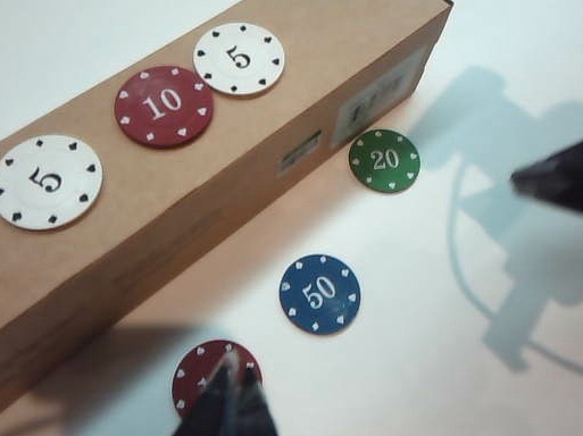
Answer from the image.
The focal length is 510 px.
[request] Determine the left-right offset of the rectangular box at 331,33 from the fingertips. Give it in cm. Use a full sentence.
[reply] With respect to the gripper tips, the lateral displacement of the rectangular box at 331,33 is 3 cm right.
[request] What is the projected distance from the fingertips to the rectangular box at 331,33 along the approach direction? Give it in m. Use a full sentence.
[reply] Depth-wise, along the approach, the rectangular box at 331,33 lies in front of the fingers by 0.17 m.
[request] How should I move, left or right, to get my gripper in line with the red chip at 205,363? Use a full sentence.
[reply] Measured against the claw, the red chip at 205,363 lies left.
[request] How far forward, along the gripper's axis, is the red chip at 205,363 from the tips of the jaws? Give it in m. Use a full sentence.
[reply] The approach-axis offset between the TCP and the red chip at 205,363 is 0.09 m.
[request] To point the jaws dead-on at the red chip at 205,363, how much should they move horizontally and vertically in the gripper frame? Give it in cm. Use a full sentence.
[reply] To line the gripper up with the red chip at 205,363 in its own frame, it should move 3 cm left and 10 cm down.
